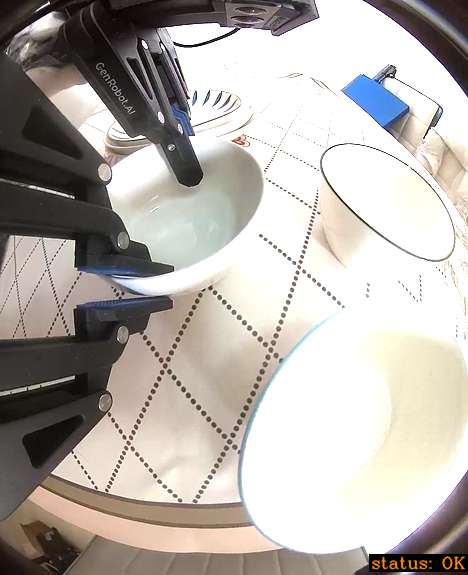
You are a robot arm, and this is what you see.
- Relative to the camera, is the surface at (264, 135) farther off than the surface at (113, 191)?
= Yes
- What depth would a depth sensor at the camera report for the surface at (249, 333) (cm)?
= 13.9
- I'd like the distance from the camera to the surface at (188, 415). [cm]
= 11.9
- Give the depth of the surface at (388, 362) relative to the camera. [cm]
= 10.9
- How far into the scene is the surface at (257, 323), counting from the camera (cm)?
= 14.1
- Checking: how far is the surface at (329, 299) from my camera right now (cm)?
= 14.3
